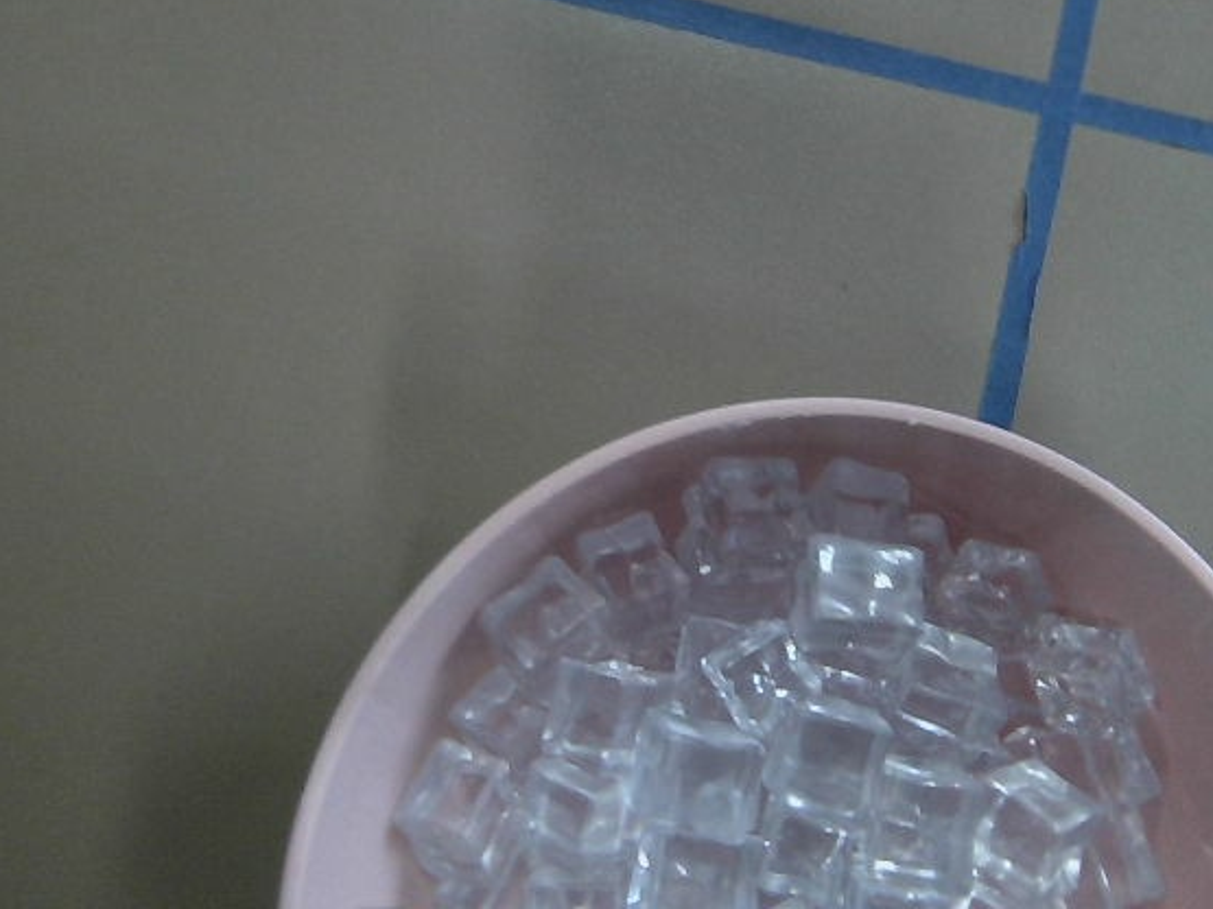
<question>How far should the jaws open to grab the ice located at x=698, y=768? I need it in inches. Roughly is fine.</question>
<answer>1 in</answer>
